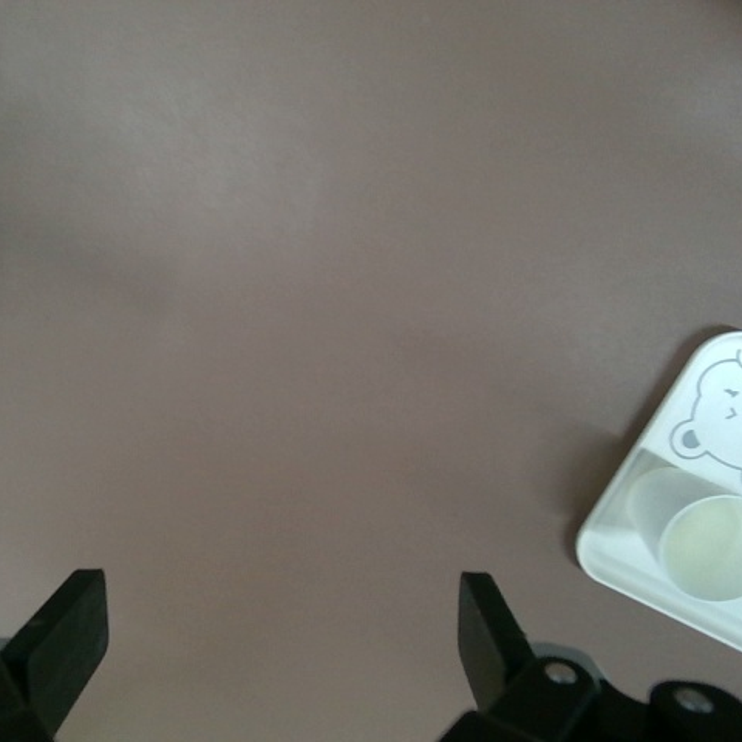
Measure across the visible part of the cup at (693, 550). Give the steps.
Physical span ≈ 7.1 cm
Endpoints: (679, 586), (720, 487)
Span in pixels = √((720 − 679)² + (586 − 487)²) = 107 px
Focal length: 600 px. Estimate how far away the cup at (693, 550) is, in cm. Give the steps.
Depth = focal length × physical span / span in pixels = 600 × 7.1 / 107 = 39.8 cm
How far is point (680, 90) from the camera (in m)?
0.411
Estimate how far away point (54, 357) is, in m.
0.496
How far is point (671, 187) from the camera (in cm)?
42.4
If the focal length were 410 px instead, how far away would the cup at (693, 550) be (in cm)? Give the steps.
Depth = focal length × physical span / span in pixels = 410 × 7.1 / 107 = 27.2 cm
